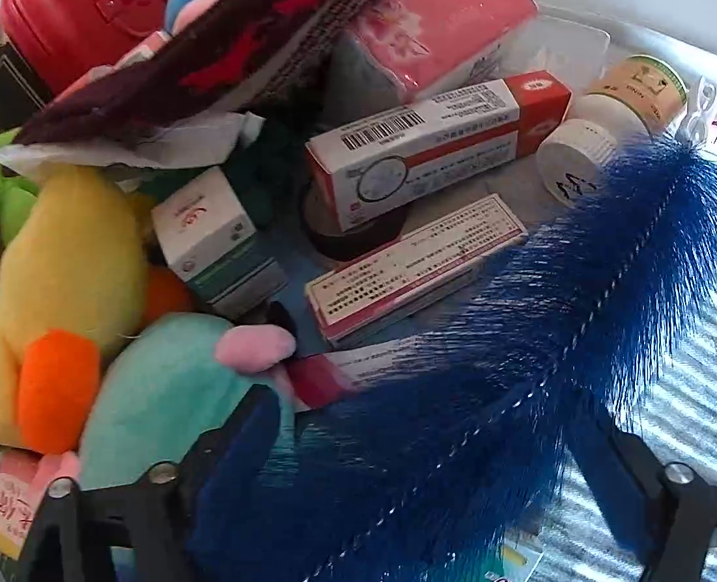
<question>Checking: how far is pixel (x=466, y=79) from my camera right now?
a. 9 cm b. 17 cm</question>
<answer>b</answer>
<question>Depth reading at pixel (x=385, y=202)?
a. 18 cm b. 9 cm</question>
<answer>a</answer>
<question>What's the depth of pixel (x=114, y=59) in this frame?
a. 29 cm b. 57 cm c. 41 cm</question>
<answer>a</answer>
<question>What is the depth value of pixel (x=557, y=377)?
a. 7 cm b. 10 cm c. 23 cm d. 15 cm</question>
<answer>b</answer>
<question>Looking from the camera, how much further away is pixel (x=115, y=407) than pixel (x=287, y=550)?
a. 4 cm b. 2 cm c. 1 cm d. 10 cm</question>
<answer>b</answer>
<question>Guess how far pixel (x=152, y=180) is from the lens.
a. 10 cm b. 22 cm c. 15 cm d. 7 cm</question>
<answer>c</answer>
